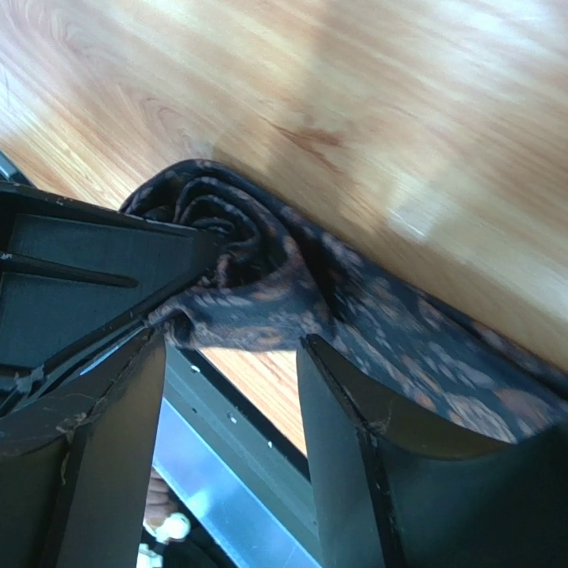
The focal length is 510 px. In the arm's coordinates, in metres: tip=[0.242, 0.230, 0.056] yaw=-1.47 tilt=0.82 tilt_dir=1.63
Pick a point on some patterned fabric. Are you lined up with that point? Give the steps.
Patterned fabric: at (293, 286)
Where the gripper would land, going straight down: (270, 307)
Gap right in the image: about 0.001 m
Gap up in the image: about 0.005 m
Image right, in the arm's axes = (cos(yaw), sin(yaw)) = (cos(-1.47), sin(-1.47)) = (0.101, -0.995)
Image up, in the arm's axes = (-sin(yaw), cos(yaw)) = (0.995, 0.101)
Move = gap right * image right + gap up * image up = 0.001 * (0.101, -0.995) + 0.005 * (0.995, 0.101) = (0.005, 0.000) m
Target = tip + move = (0.242, 0.230) + (0.005, 0.000) = (0.247, 0.230) m
Distance to move = sqrt(0.005^2 + 0.000^2) = 0.005 m
Lined up (within 0.02 m)? 0.005 < 0.02, so yes
